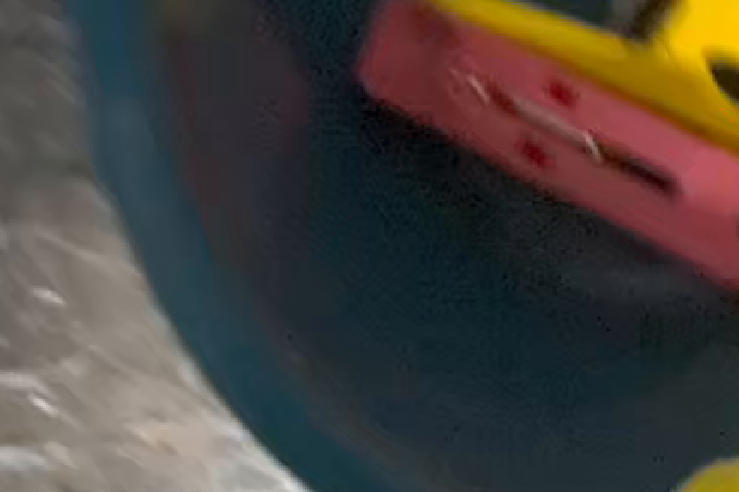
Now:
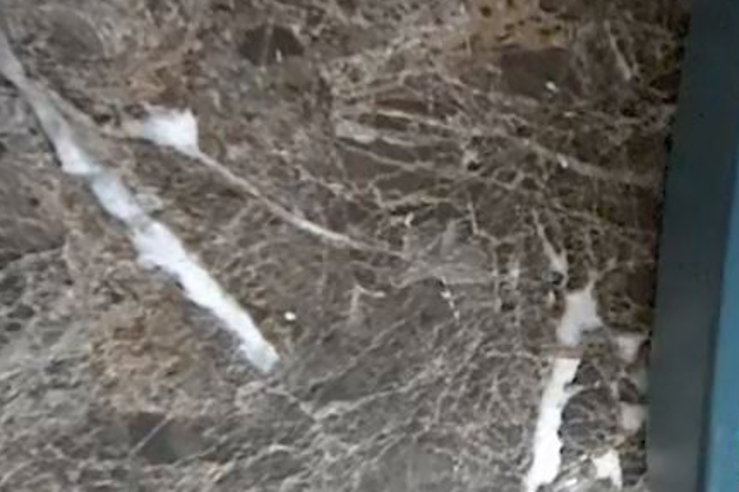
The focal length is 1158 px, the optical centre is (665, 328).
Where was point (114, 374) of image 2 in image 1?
out of view
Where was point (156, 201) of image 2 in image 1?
out of view
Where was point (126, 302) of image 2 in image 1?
out of view
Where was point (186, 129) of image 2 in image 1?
out of view
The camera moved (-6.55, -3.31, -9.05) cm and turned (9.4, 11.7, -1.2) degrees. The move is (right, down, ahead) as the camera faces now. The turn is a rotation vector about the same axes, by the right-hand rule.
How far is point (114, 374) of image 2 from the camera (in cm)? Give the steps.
Same point in image 1: out of view, so can't triangulate
Depth ≈ 20.0 cm
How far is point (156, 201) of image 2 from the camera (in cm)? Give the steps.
Same point in image 1: out of view, so can't triangulate
Depth ≈ 19.9 cm
